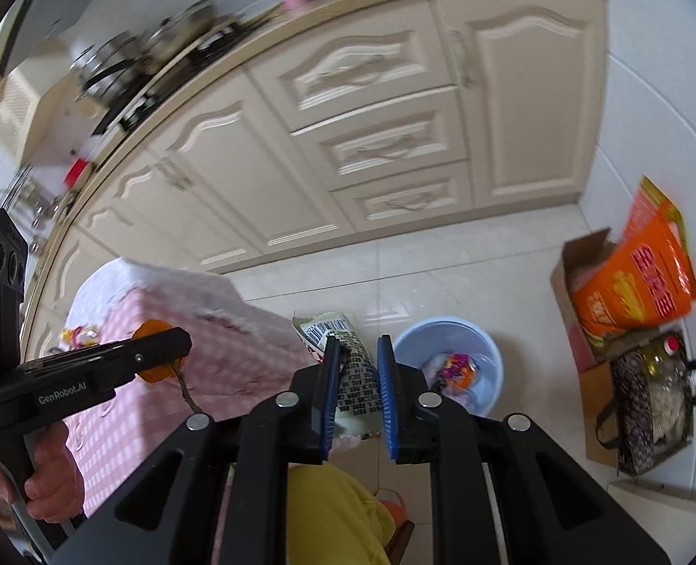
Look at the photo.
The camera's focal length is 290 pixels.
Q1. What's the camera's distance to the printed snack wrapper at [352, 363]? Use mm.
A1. Approximately 121 mm.

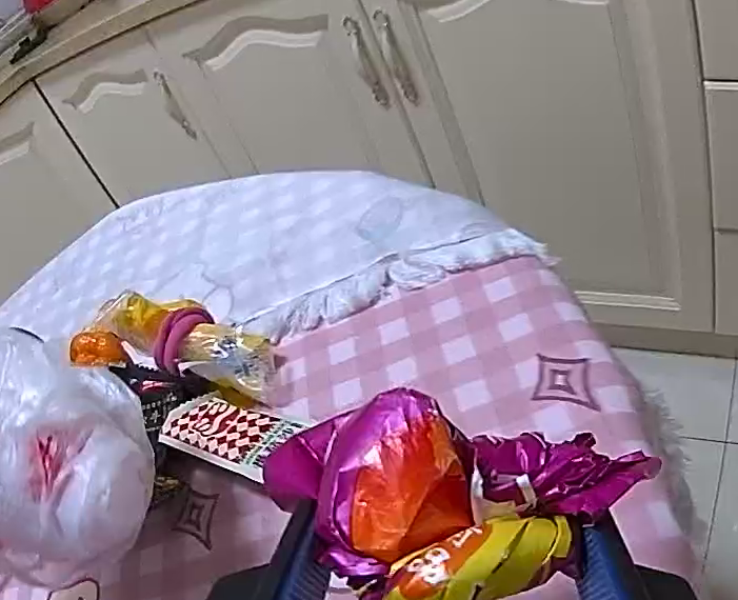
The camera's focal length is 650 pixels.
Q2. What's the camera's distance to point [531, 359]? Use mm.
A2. Approximately 237 mm.

